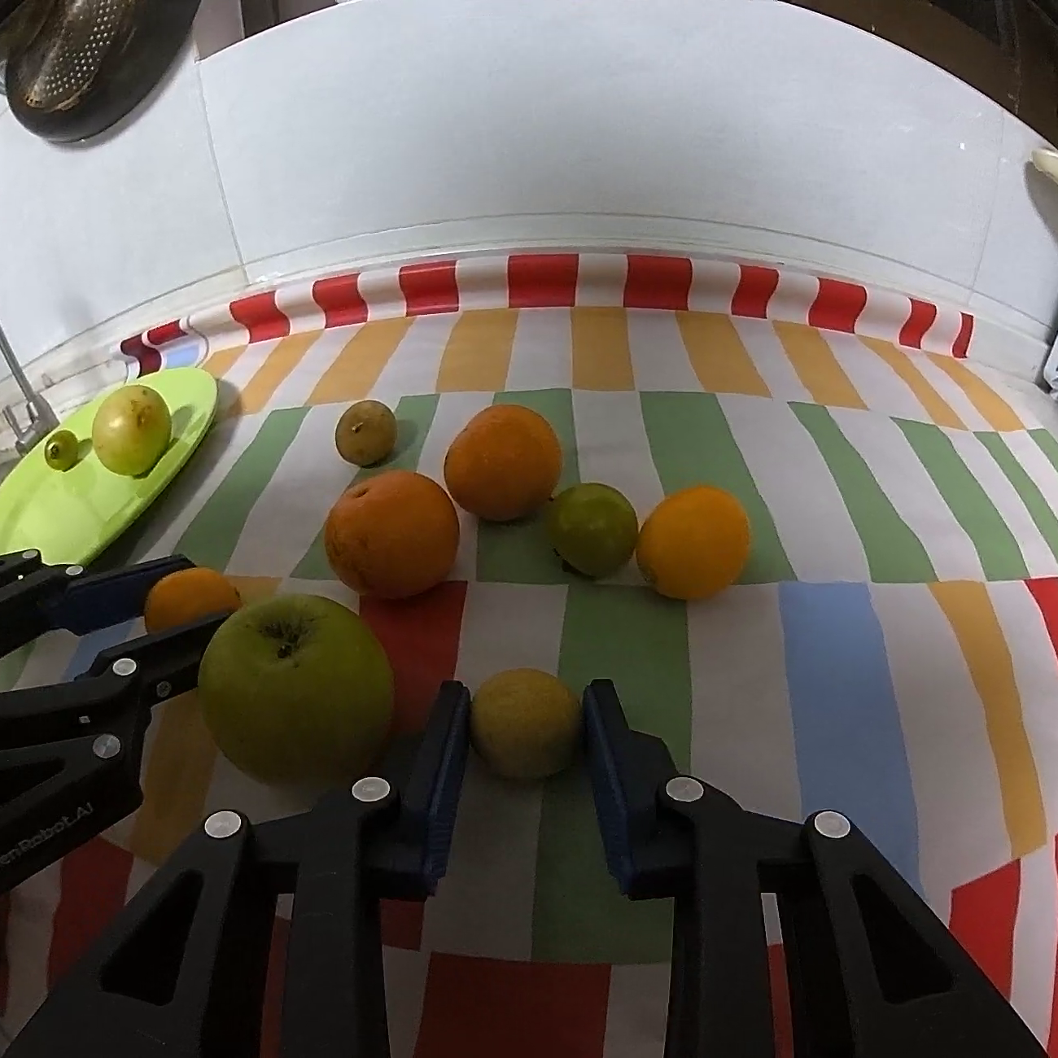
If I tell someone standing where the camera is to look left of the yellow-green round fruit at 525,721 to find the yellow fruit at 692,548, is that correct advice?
no
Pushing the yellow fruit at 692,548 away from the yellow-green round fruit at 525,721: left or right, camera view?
right
